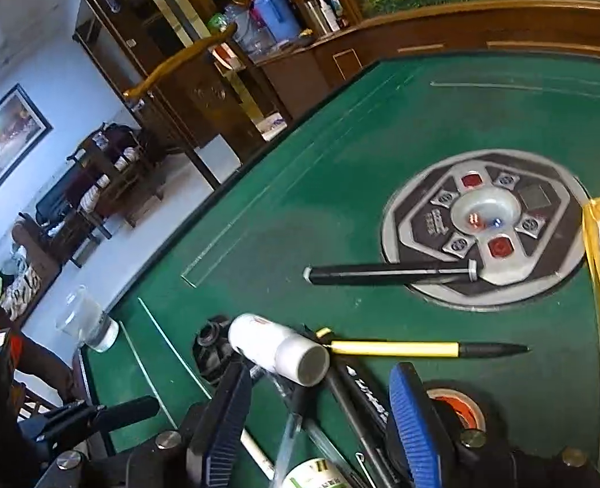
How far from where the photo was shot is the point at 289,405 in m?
0.22

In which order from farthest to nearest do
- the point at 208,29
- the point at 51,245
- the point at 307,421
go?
the point at 51,245
the point at 208,29
the point at 307,421

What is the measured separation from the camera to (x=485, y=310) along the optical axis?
21.3 centimetres

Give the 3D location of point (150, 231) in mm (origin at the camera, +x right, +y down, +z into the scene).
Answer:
(-1259, -123, 2791)

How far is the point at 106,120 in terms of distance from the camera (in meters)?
4.14

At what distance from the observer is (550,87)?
352 mm

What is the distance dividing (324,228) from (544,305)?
22.6cm

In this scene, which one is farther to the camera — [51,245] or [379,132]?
[51,245]

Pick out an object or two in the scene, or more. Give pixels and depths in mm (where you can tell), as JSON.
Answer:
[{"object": "yellow-rimmed tray", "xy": [596, 258], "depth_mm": 158}, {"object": "clear pen", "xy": [279, 464]}]

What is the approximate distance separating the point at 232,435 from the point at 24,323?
4.93 m

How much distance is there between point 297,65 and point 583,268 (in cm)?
163.0

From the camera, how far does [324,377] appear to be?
0.22 meters

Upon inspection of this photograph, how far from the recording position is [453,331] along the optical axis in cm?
21.5

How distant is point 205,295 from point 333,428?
0.23 metres

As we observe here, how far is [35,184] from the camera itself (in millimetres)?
3741

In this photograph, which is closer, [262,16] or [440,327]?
[440,327]

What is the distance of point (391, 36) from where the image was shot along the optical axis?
124.3cm

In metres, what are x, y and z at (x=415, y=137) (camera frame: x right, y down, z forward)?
(0.141, -0.135, 0.407)
